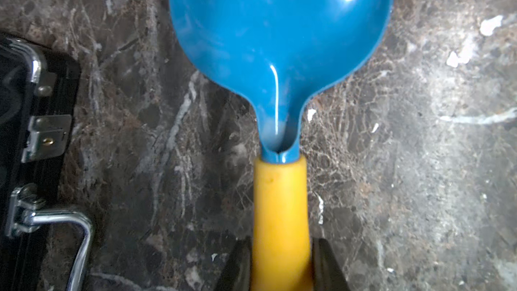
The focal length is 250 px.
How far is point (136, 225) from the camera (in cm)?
18.0
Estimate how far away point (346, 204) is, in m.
0.158
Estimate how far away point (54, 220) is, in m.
0.161
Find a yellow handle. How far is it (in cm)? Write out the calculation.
Pixel: (281, 267)
Edges: (252, 246), (310, 246)
Size in the image = 310 - 252 = 58 px
True size ~ 1.8 cm
Distance from the camera = focal length * true size / size in the image = 250 * 1.8 / 58 = 7.8 cm
